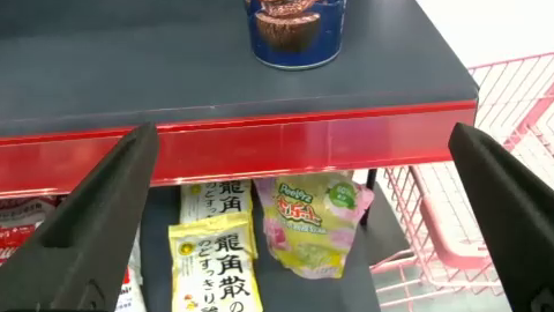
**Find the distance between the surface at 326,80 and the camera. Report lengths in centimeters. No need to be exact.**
24 cm

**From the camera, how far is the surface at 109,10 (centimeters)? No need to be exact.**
33 cm

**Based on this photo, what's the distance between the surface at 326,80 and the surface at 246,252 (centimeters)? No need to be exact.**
31 cm

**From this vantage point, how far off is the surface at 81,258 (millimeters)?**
74 mm

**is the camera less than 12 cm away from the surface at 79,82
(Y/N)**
N

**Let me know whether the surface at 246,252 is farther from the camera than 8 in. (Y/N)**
Y

